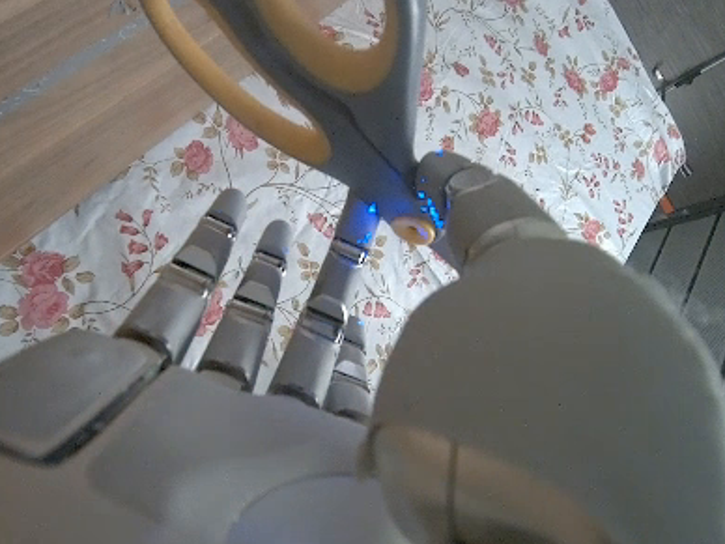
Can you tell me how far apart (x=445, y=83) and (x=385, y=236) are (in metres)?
0.343

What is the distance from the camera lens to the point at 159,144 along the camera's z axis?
618 millimetres

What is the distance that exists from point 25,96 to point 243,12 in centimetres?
32.1

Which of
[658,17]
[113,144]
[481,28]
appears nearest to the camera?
[113,144]

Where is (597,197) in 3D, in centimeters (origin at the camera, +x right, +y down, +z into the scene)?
(55.5, -16.1, 106.0)

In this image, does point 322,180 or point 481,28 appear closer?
point 322,180

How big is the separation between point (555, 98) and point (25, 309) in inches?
44.08

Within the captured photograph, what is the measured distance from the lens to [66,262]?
1.770ft

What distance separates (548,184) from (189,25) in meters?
0.821

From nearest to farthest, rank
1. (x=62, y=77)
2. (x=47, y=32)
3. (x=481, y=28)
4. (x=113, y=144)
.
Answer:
(x=47, y=32) < (x=62, y=77) < (x=113, y=144) < (x=481, y=28)

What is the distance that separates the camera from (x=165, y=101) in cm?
52.1

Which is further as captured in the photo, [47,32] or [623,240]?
[623,240]

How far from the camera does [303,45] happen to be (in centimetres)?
10.6

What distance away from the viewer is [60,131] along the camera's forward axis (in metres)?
0.386

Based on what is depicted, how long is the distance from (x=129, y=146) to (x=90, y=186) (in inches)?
2.77

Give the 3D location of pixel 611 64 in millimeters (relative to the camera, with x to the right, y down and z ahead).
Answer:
(616, -474, 1128)

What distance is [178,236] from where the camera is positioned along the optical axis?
61.0 centimetres

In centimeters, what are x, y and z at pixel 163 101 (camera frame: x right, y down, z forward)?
(-25.2, -19.7, 51.6)

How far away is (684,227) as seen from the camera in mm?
2126

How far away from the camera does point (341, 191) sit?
751 mm

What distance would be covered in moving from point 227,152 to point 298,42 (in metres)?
0.607

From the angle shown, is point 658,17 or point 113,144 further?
point 658,17

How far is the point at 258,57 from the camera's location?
0.362 feet
